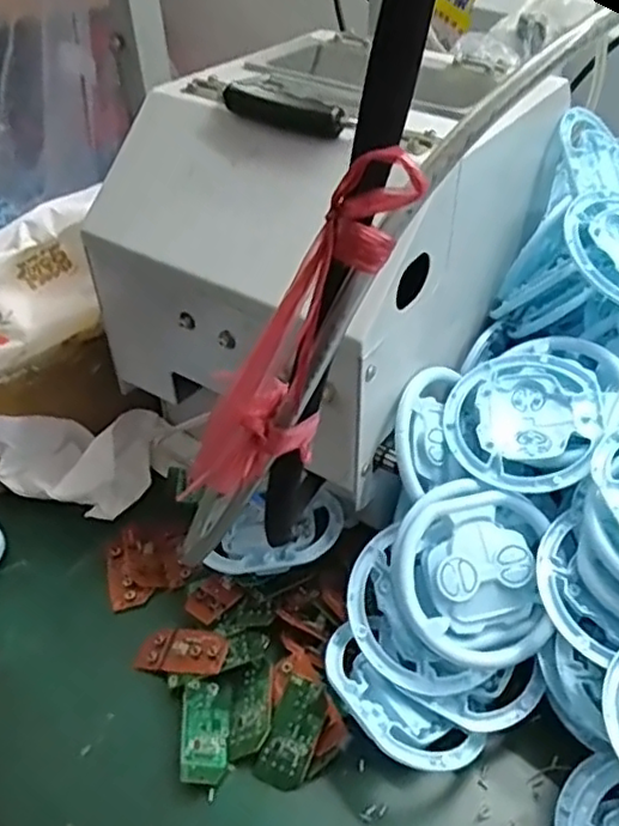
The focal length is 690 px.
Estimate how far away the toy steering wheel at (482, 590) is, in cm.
41.8
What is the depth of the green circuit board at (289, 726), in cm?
40.6
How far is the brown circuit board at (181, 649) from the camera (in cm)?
44.8
